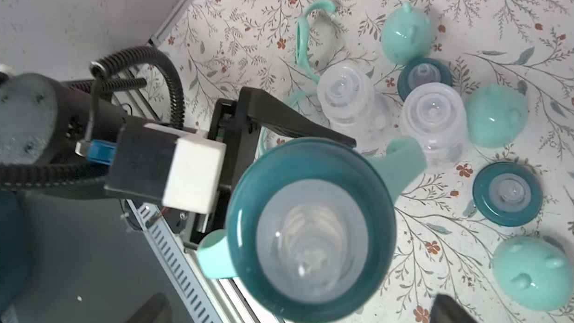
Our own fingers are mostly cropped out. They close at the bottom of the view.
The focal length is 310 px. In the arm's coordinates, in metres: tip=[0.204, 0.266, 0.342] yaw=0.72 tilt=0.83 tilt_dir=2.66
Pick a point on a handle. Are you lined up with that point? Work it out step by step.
Handle: at (210, 263)
Spot straight below the gripper: (315, 308)
Offset right in the picture ≈ -0.069 m
Offset up in the picture ≈ 0.009 m
Picture right, in the arm's axes = (cos(yaw), sin(yaw)) = (cos(0.72), sin(0.72)) = (0.752, 0.659)
Picture up, in the arm's axes = (-sin(yaw), cos(yaw)) = (-0.659, 0.752)
Move = offset right · picture right + offset up · picture up = -0.069 · (0.752, 0.659) + 0.009 · (-0.659, 0.752) = (-0.058, -0.039) m
Target = tip + move = (0.204, 0.266) + (-0.058, -0.039) = (0.146, 0.227) m
Distance to move = √((-0.058)² + (-0.039)²) = 0.070 m
Lined up (within 0.02 m)? 0.070 ≥ 0.02, so no
